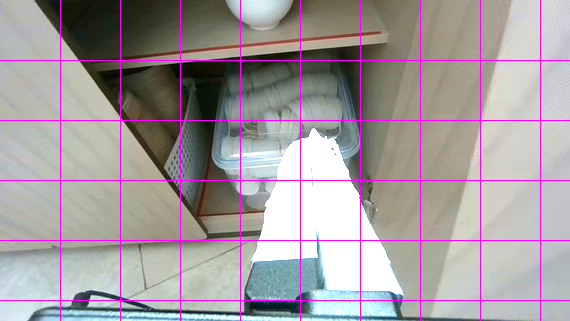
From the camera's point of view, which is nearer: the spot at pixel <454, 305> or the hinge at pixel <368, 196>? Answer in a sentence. Weighing the spot at pixel <454, 305> against the hinge at pixel <368, 196> for camera distance, the nearer is the spot at pixel <454, 305>.
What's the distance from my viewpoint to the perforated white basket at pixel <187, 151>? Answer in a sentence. The z-distance from the camera to the perforated white basket at pixel <187, 151> is 0.70 m.
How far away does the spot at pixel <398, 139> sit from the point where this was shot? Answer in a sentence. The range from the camera to the spot at pixel <398, 139> is 0.42 m.
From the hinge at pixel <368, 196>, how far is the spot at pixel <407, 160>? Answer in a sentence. The distance of the hinge at pixel <368, 196> from the spot at pixel <407, 160> is about 0.23 m.
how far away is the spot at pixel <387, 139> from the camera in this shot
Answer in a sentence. The spot at pixel <387, 139> is at a depth of 0.47 m.
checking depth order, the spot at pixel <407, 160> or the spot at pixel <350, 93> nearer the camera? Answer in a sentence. Of the two, the spot at pixel <407, 160> and the spot at pixel <350, 93>, the one nearest the camera is the spot at pixel <407, 160>.
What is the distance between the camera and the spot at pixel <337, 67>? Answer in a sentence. Seen from the camera, the spot at pixel <337, 67> lies at a depth of 0.72 m.
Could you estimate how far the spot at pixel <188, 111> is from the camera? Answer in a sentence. Looking through the camera, the spot at pixel <188, 111> is about 0.70 m away.
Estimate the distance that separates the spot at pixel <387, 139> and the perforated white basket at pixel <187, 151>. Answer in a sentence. The spot at pixel <387, 139> and the perforated white basket at pixel <187, 151> are 0.47 m apart.
